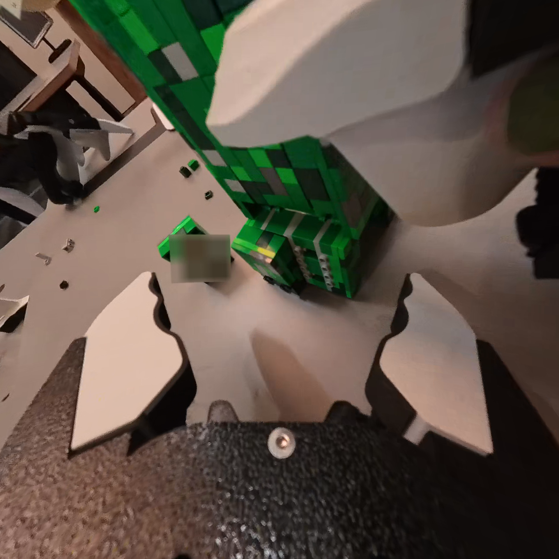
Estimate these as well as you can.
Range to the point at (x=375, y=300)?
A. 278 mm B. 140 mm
B.
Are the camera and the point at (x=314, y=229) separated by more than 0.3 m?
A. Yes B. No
B.
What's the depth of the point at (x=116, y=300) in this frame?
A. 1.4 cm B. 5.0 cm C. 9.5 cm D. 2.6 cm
C.
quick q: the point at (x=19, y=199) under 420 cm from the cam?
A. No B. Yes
B.
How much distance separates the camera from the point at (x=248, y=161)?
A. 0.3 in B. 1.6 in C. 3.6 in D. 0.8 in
C.
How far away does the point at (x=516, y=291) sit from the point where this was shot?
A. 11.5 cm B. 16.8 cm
A.
